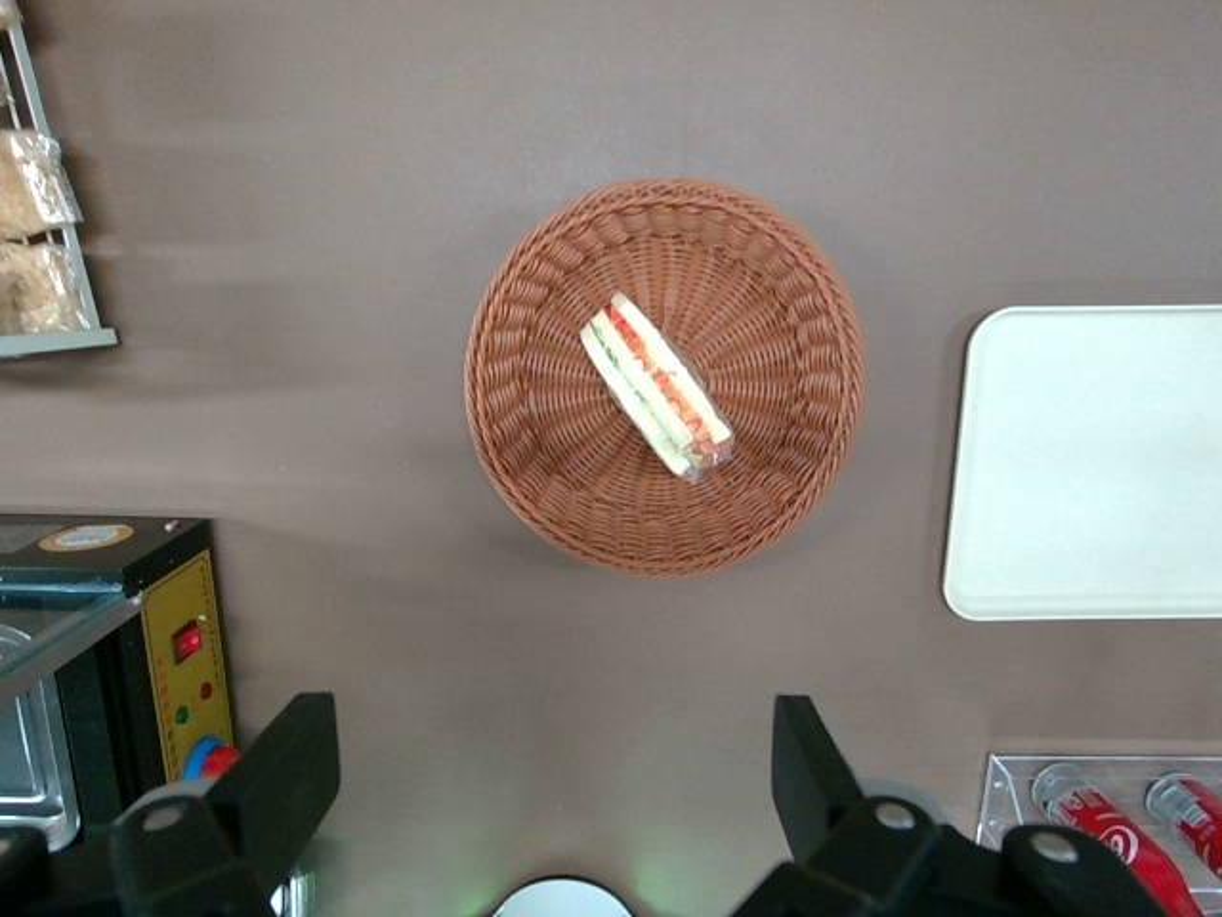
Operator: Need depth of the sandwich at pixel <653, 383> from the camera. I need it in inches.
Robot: Maybe 19.3 in.
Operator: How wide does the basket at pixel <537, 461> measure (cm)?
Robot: 29.2 cm wide.
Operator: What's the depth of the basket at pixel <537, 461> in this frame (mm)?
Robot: It's 595 mm away.
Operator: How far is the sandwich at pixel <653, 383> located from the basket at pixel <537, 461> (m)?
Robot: Approximately 0.145 m.
